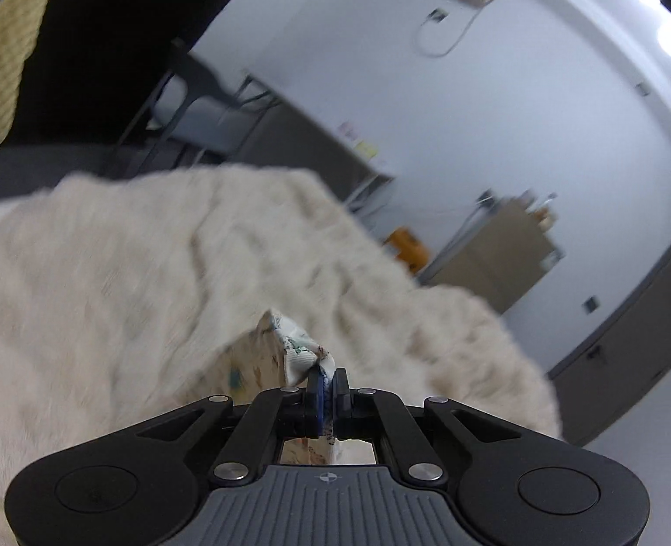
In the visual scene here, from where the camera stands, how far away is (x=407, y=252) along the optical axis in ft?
5.360

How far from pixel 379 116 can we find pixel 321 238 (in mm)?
1326

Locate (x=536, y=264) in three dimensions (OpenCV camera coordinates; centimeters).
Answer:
(93.9, -5.6, 133.0)

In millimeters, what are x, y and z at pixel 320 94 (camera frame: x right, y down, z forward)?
(-92, -1151, 1896)

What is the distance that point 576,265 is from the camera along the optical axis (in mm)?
1579

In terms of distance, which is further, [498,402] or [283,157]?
[283,157]

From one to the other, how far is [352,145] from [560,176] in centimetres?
122.3

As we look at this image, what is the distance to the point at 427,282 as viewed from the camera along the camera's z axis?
151.9 centimetres

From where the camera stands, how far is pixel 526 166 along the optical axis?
158.9cm

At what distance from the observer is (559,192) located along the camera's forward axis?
5.073 feet

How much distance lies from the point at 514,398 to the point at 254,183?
2.665 ft

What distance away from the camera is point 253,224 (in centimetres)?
67.3

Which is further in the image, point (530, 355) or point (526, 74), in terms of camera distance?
point (530, 355)

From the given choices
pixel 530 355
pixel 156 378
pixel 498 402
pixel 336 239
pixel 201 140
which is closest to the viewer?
pixel 156 378

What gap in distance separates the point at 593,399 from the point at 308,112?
2.521 m

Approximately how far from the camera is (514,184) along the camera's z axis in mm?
1636

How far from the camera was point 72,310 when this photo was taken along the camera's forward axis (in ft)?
0.863
